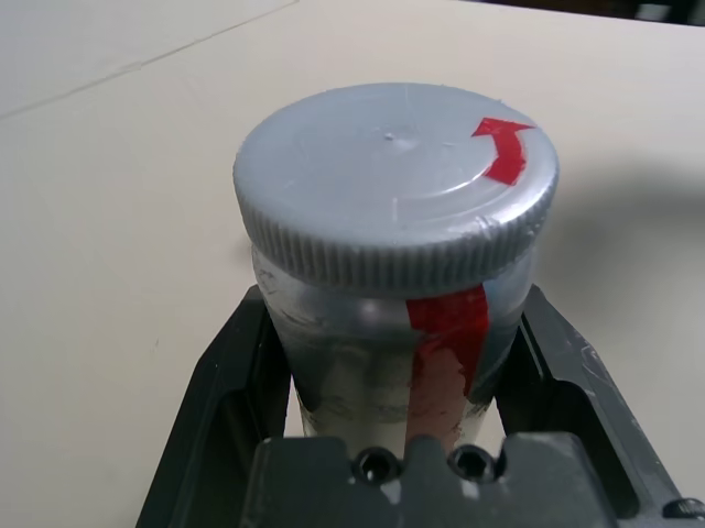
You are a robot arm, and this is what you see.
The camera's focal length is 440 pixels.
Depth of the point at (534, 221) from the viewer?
about 63 mm
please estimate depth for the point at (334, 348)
about 70 mm
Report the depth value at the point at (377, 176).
about 66 mm
